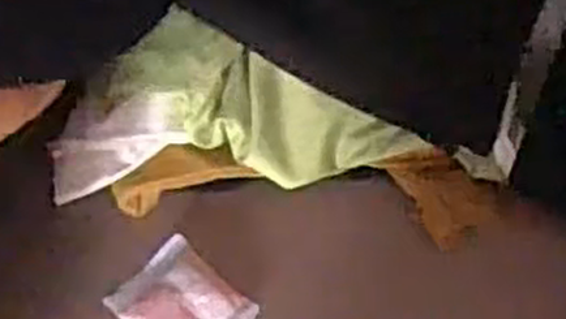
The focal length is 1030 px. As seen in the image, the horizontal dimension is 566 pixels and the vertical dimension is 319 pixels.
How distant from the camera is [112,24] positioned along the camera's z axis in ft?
1.081

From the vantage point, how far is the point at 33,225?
16.99 inches

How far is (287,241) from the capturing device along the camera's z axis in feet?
1.429

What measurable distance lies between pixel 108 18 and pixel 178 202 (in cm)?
12.5

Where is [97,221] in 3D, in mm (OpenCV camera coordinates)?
(-76, 26, 436)

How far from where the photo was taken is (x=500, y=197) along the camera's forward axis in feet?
1.347

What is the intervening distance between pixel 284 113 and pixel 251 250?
0.210ft

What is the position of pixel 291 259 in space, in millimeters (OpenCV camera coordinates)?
(4, 42, 435)

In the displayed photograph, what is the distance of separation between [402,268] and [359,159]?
0.172 ft

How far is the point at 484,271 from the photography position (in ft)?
1.364

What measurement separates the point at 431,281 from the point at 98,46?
17.5cm

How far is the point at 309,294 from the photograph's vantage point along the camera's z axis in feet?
1.422

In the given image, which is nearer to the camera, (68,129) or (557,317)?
(557,317)

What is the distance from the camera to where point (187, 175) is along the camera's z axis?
43.3cm

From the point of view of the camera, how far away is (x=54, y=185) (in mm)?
437

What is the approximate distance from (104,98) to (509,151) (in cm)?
16.8

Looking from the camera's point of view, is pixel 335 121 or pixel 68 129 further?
pixel 68 129

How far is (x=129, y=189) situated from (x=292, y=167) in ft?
0.240

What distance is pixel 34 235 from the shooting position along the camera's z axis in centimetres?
43.0

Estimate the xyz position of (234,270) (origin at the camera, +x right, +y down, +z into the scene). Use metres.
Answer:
(-0.020, 0.046, 0.435)
